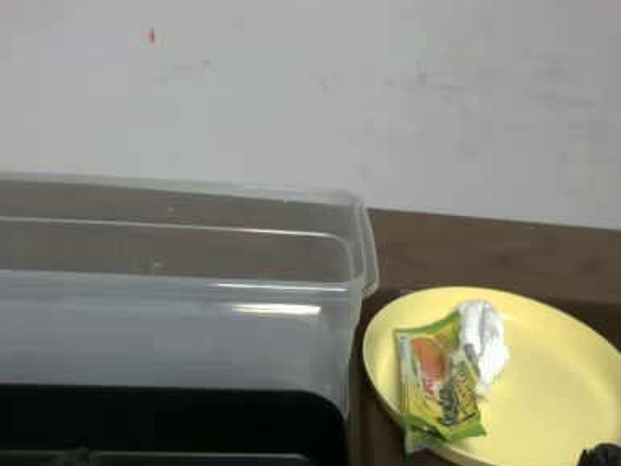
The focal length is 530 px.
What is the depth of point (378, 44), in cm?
51.9
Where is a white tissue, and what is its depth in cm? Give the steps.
Pixel: (482, 333)
Edge pixels: (476, 300), (491, 382)
Span in the image = √((491 − 476)² + (382 − 300)²) = 83 px
True span ≈ 6.1 cm
Distance = focal length × true span / span in the image = 530 × 6.1 / 83 = 39.0 cm
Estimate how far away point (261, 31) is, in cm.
51.3
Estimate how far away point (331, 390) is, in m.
0.332
